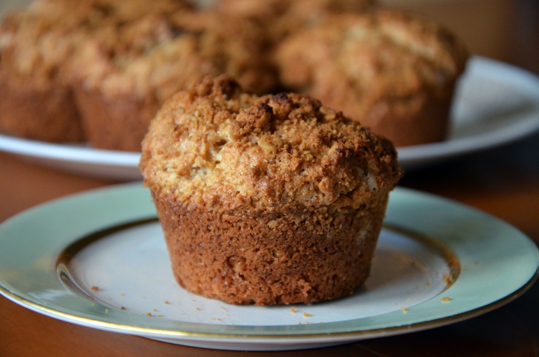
Give me the depth of point column 326, row 208. Report lengths in cm. Number only.
=> 29.7
how far away is point column 326, row 208 from the golden brown muffin top at column 262, row 153
Report lengths in cm. Number only.
=> 2.4
Distance between the muffin base at column 270, row 251 and the muffin at column 267, row 194 please
Report lengths in cm. Number only.
=> 2.2
What's the z-distance of point column 326, row 306 from the camera? Report lengths in cm. Number only.
=> 30.9
Please report the distance between the lens and the muffin base at column 270, row 251. Report lengths in cm. Number only.
=> 30.5
